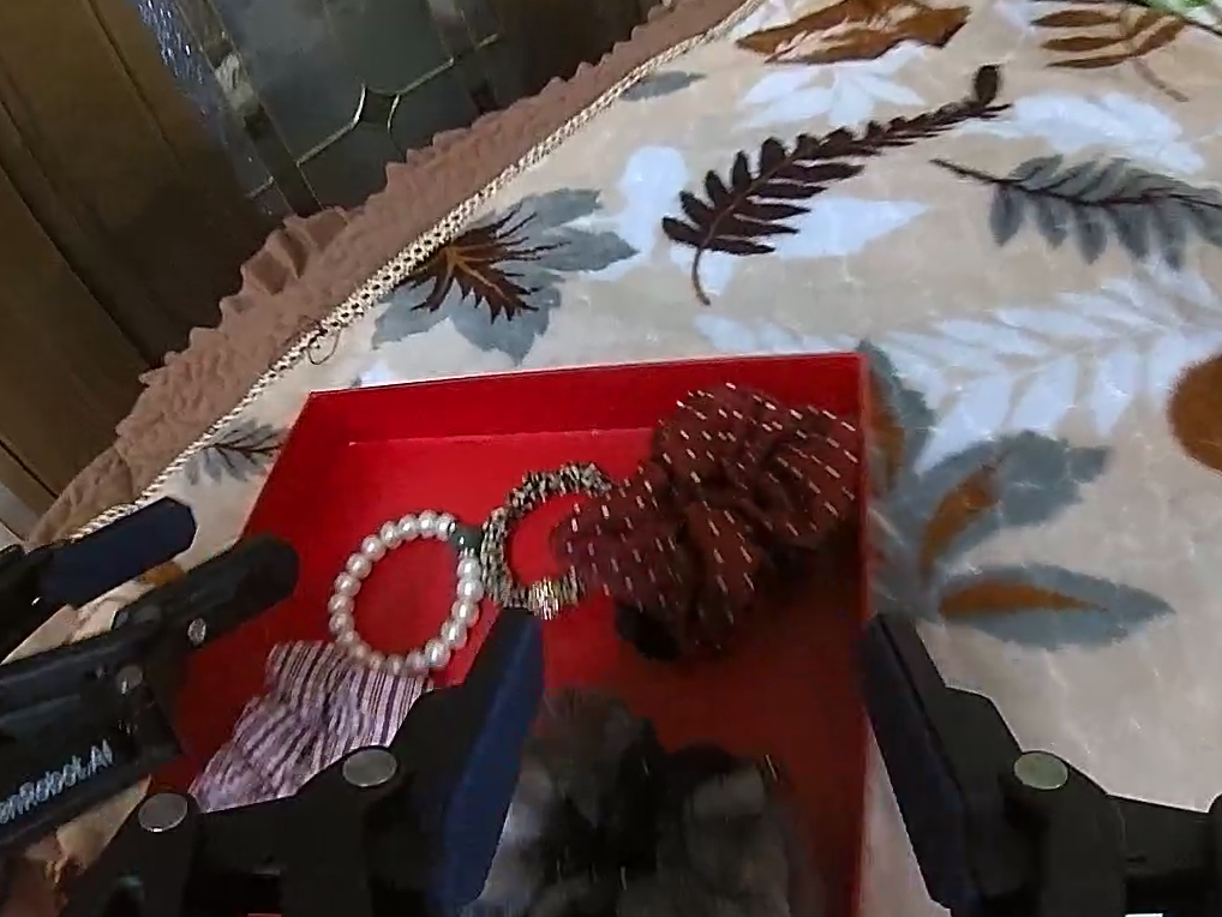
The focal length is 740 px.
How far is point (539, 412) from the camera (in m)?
0.284
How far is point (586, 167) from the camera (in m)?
0.398
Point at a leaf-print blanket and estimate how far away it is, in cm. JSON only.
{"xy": [1133, 274], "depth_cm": 26.3}
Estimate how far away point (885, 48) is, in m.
0.394
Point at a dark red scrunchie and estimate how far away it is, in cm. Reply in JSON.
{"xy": [714, 533], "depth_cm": 19.8}
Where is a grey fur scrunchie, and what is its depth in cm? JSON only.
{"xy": [642, 852], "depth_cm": 14.2}
